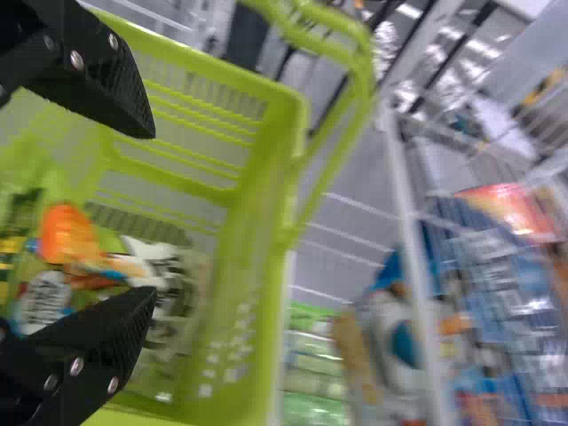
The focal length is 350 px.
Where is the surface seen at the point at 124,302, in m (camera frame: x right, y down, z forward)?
(-0.070, 0.039, 0.148)

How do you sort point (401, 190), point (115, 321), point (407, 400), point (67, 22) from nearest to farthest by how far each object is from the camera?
point (67, 22) → point (115, 321) → point (401, 190) → point (407, 400)

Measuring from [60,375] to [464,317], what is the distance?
366mm

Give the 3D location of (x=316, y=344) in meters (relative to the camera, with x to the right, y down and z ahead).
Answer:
(0.057, 0.268, 0.696)

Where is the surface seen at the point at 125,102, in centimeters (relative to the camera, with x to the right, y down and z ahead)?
(-6.2, -4.2, 13.4)

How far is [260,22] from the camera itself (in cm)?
141.3

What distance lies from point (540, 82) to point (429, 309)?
240.3cm

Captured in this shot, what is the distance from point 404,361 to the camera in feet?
1.282

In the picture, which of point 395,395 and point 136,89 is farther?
point 395,395

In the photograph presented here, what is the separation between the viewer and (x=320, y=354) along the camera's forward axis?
68.5cm

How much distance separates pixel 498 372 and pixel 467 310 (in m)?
0.062

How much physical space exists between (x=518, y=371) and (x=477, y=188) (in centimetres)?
21.0

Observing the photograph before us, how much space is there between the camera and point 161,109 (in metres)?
0.401

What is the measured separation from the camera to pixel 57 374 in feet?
0.318

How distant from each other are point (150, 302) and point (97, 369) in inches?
1.73

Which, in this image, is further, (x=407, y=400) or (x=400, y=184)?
(x=407, y=400)

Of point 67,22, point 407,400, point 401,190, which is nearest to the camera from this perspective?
point 67,22

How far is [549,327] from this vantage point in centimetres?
31.3

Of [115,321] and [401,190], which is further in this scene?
[401,190]

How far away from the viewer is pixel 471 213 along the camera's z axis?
15.54 inches

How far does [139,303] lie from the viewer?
0.149 metres

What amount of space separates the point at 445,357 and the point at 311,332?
0.387 m

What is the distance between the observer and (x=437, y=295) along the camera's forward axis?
390mm
